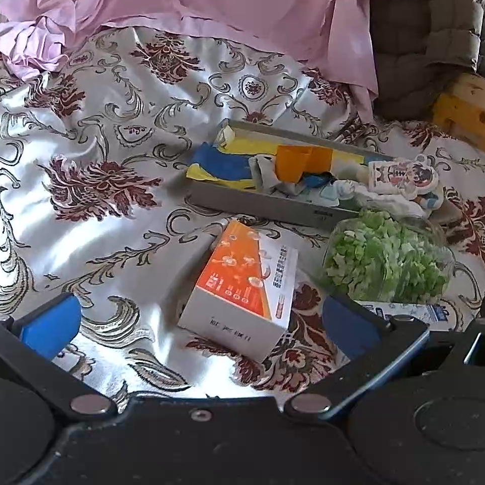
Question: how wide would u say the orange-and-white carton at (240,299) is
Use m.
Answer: ~0.076 m.

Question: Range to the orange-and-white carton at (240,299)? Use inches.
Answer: ~10.7 in.

